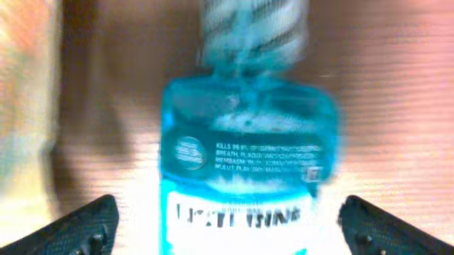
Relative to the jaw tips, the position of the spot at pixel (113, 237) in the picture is lower.
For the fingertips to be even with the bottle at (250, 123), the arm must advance 0.6 centimetres.
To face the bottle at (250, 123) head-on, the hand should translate 0.9 centimetres to the right and 3.6 centimetres up.
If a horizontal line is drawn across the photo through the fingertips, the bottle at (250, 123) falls above it.
